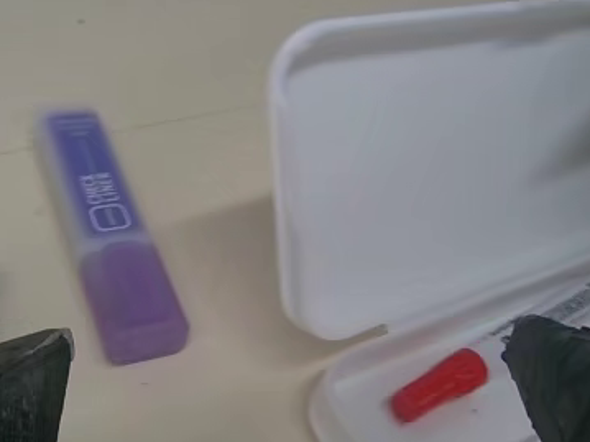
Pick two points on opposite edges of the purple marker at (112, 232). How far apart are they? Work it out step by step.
Real size ≈ 2.5 cm
Edge pixels: (69, 246), (141, 223)
Size in pixels = √((141 - 69)² + (246 - 223)²) = 76 px
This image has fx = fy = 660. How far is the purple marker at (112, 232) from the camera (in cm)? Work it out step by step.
Depth = focal length · real size / size in pixels = 660 · 2.5 / 76 = 21.7 cm
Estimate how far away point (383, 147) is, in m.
0.201
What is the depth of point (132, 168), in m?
0.266
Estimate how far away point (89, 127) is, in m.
0.249
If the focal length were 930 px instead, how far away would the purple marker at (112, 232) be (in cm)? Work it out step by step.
Depth = focal length · real size / size in pixels = 930 · 2.5 / 76 = 30.6 cm
